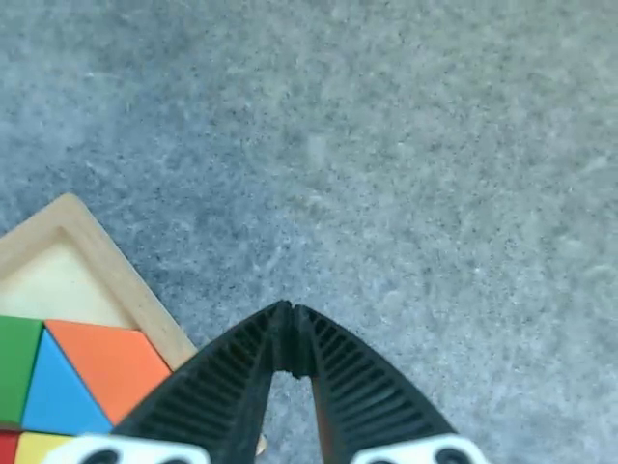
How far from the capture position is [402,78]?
19.8cm

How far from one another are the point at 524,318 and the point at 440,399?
0.048 metres

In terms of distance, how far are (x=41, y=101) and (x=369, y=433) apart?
0.184m

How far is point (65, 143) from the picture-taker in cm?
17.8

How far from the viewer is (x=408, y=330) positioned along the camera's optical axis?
17.4 cm

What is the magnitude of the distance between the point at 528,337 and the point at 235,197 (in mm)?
133

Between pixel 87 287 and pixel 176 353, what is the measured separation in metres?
0.043

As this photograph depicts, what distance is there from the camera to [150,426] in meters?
0.079

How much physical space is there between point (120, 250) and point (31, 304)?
0.122ft

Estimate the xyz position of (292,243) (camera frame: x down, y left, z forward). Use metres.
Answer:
(0.004, 0.011, 0.178)

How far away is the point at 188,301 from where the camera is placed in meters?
0.170

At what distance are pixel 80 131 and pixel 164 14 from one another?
6.4cm

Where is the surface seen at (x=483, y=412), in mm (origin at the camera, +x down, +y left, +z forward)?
(70, -64, 171)

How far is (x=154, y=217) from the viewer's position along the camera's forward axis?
0.576 ft

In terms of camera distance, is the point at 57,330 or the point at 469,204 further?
the point at 469,204

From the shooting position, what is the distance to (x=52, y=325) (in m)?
0.156

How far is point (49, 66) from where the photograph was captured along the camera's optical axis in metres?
0.184

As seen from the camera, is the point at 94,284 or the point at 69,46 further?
the point at 69,46

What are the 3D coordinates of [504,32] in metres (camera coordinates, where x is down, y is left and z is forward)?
(-0.095, -0.088, 0.207)

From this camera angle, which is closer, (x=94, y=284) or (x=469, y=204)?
(x=94, y=284)

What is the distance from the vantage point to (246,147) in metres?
0.185
